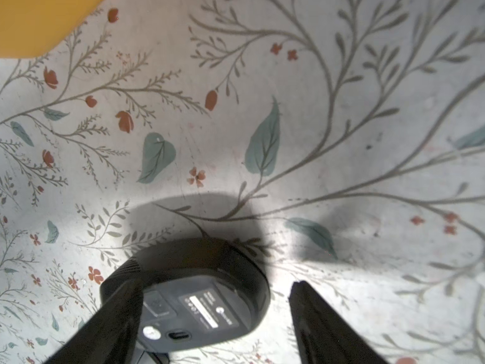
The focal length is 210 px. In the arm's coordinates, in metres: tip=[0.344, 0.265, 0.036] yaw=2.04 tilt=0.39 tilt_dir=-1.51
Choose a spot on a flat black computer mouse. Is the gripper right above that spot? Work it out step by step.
Flat black computer mouse: pixel (196, 299)
Where the gripper would land: (222, 284)
Offset right in the image ~ -0.013 m
Offset up in the image ~ -0.012 m
Image right, in the arm's axes = (cos(yaw), sin(yaw)) = (cos(2.04), sin(2.04)) = (-0.452, 0.892)
Image up, in the arm's axes = (-sin(yaw), cos(yaw)) = (-0.892, -0.452)
Move = offset right * image right + offset up * image up = -0.013 * (-0.452, 0.892) + (-0.012) * (-0.892, -0.452) = (0.017, -0.006) m
Target = tip + move = (0.344, 0.265) + (0.017, -0.006) = (0.361, 0.259) m
Length of the move = sqrt(0.017**2 + (-0.006)**2) = 0.018 m
Lined up (within 0.02 m)? 0.018 < 0.02, so yes
